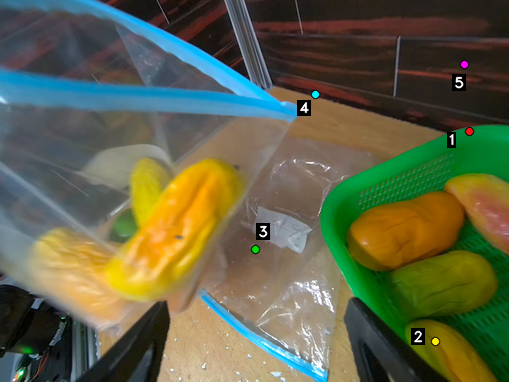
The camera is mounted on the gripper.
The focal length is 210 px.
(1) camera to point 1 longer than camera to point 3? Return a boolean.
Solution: false
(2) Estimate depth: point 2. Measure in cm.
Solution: approximately 20.3 cm
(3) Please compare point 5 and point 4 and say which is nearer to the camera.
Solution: point 5
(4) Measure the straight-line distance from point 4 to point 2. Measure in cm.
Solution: approximately 57.2 cm
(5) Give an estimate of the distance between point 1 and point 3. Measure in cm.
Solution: approximately 33.4 cm
